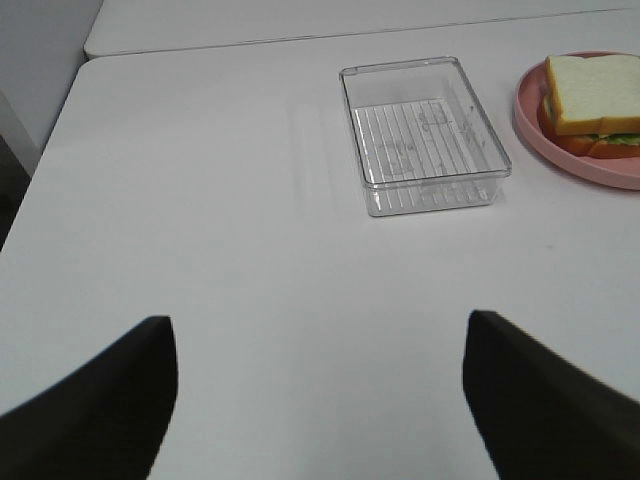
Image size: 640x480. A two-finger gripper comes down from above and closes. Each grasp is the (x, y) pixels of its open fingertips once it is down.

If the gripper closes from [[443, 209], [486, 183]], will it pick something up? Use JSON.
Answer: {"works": false, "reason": "finger_hits_object"}

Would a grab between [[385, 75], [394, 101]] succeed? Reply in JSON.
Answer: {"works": true}

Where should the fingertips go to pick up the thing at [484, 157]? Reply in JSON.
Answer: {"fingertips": [[451, 136], [497, 127]]}

